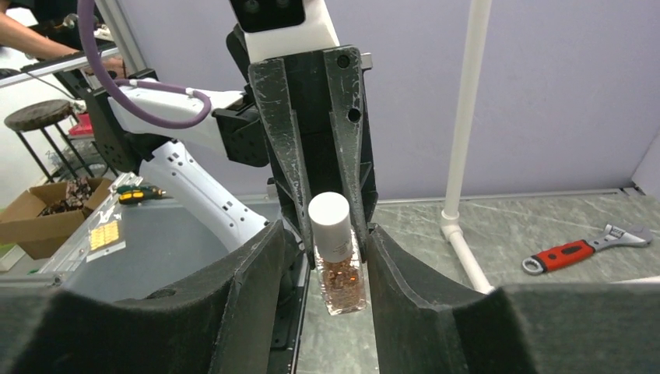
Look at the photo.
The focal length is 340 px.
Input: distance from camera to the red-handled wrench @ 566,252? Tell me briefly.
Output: It's 591 millimeters away.
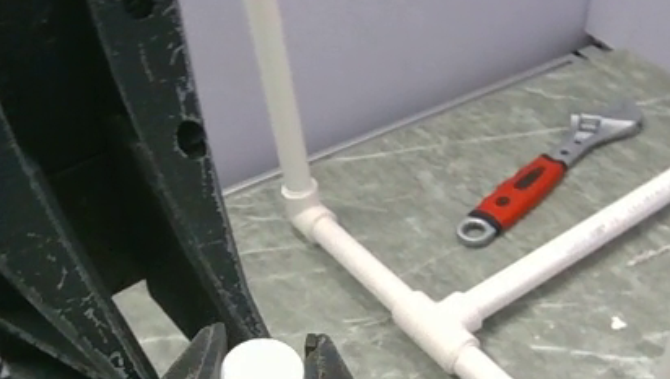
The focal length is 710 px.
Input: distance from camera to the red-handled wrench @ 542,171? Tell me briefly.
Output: It's 675 millimeters away.
